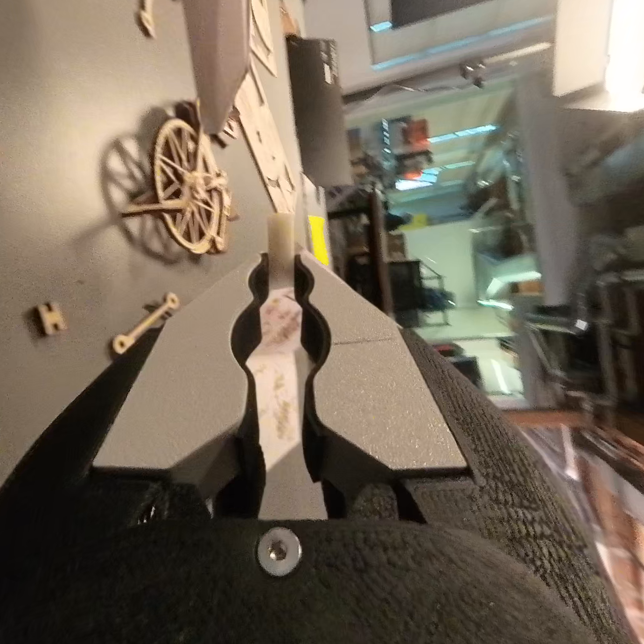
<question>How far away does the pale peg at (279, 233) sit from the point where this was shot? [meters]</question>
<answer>0.129 m</answer>
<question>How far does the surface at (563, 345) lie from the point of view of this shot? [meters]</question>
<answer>5.300 m</answer>
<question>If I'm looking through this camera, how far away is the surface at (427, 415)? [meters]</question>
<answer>0.078 m</answer>
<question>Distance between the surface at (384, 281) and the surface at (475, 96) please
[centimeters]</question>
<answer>420.4 cm</answer>
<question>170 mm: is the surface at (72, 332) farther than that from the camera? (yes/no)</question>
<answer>no</answer>
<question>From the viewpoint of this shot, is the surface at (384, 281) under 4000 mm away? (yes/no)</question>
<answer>yes</answer>
